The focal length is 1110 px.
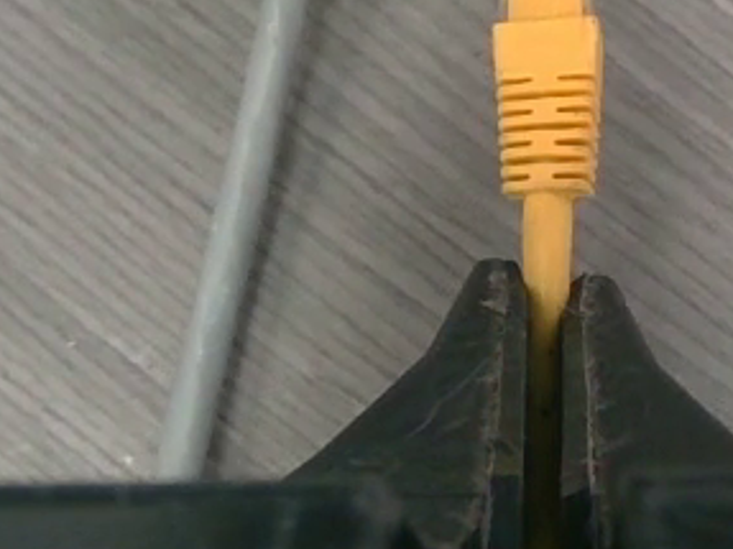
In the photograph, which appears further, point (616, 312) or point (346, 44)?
point (346, 44)

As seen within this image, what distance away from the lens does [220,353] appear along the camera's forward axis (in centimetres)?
16.2

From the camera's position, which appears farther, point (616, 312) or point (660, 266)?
point (660, 266)

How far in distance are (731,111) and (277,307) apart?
73 mm

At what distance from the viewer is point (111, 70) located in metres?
0.167

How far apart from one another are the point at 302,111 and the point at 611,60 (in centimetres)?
4.7

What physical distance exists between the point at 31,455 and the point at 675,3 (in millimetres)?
113

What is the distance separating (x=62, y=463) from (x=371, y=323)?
4.6 centimetres

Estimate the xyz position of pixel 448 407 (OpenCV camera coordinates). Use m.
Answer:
(0.007, 0.011, 0.096)

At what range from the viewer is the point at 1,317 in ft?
0.544

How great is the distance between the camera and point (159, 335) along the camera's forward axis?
0.165 meters

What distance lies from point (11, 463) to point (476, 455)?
0.325ft

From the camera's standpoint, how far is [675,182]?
0.160m

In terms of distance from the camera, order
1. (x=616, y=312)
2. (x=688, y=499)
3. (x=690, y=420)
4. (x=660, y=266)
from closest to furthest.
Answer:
(x=688, y=499) < (x=690, y=420) < (x=616, y=312) < (x=660, y=266)

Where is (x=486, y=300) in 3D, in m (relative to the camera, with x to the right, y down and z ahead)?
(0.014, 0.003, 0.126)

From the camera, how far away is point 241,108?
16.1 cm

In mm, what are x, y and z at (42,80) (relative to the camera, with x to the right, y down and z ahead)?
(-45, -28, 167)

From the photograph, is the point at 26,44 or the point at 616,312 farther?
the point at 26,44

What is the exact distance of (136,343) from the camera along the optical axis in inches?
6.48

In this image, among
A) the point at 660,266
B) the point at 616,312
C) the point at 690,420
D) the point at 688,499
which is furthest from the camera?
the point at 660,266

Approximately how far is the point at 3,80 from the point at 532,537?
0.105m

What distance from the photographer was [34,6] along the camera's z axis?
16.8 centimetres

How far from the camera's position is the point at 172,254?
0.541 ft
